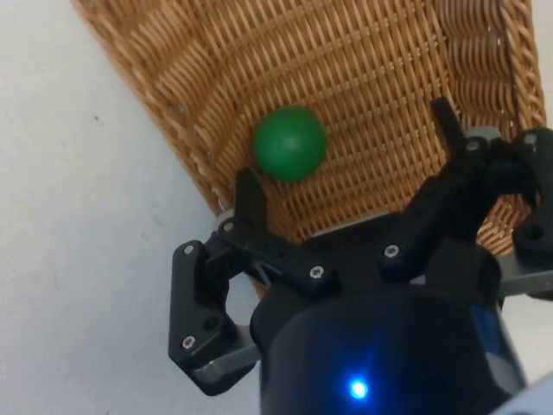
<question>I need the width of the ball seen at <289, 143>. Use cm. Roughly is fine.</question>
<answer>around 5 cm</answer>
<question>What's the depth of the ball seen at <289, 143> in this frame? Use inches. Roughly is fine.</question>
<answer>around 12 in</answer>
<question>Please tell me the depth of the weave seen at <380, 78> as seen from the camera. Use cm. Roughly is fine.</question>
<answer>around 32 cm</answer>
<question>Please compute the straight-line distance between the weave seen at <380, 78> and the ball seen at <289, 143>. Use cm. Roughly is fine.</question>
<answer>around 7 cm</answer>
